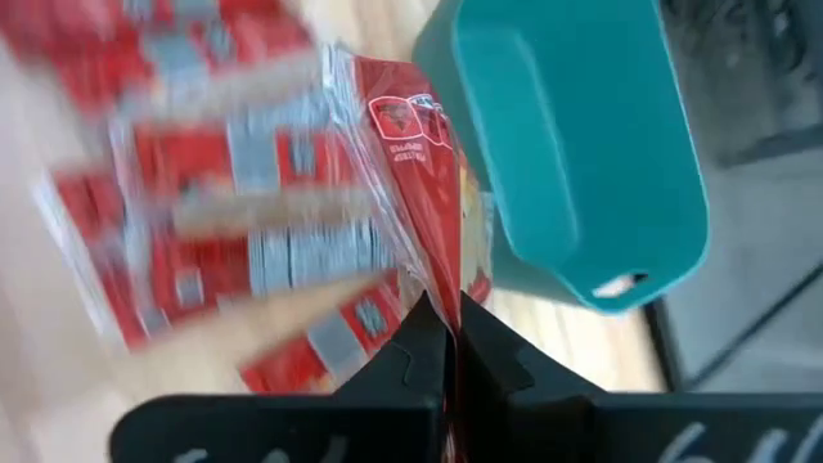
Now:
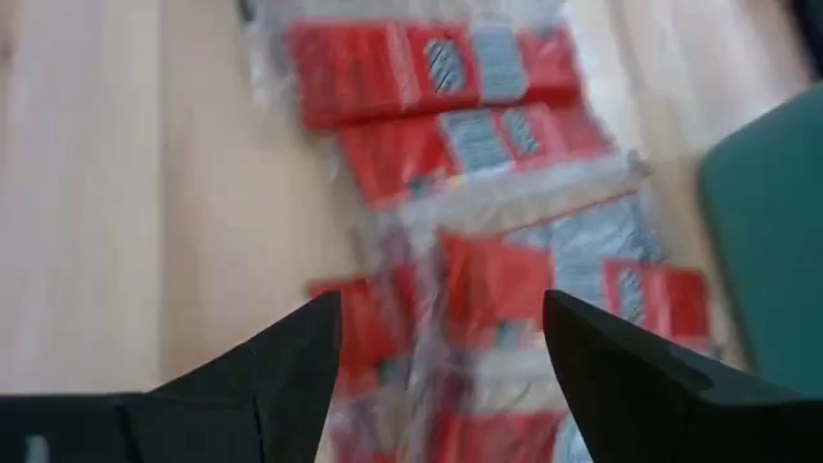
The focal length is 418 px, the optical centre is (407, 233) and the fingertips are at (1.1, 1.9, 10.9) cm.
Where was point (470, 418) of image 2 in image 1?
[178, 241]
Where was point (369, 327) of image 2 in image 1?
[104, 200]
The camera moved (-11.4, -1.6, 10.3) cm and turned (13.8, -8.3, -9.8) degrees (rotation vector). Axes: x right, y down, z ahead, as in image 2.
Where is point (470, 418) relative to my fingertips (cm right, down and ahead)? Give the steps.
In image 1: (178, 241)
Lens distortion: small
Corrected for the turn = (178, 241) rotated by (-13.8, 8.3, 9.8) degrees = (241, 307)
Disparity in x = 241 − 470 = -229 px
Pixels from centre = 241 − 407 = -166 px
Depth = (focal length × move right − pixels from centre × move ahead) ÷ disparity = (418 × (-11.4) − (-166) × 10.3) ÷ (-229) = (-4765.2 − (-1709.8)) ÷ (-229) = -3055.4 ÷ (-229) = 13.3 cm
Right of the camera = (x − centre x) × depth ÷ focal length = (470 − 407) × 13.3 ÷ 418 = 2.0 cm
Down from the camera = (y − centre y) × depth ÷ focal length = (418 − 233) × 13.3 ÷ 418 = 5.9 cm
From the fingertips = (right, down, depth) − fingertips = (2.0, 5.9, 13.3) − (1.1, 1.9, 10.9) = (0.9, 4.0, 2.4) cm
Between the fingers? no
